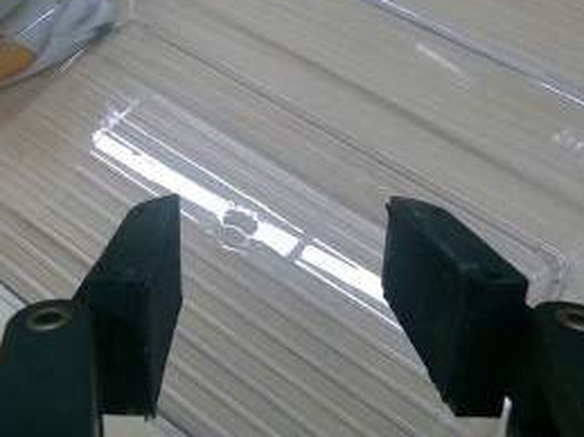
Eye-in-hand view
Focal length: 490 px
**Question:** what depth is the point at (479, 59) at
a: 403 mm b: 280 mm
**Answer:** b

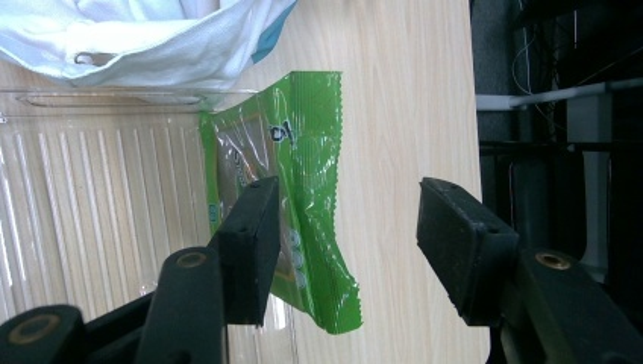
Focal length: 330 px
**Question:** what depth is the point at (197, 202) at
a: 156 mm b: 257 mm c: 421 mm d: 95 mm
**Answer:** b

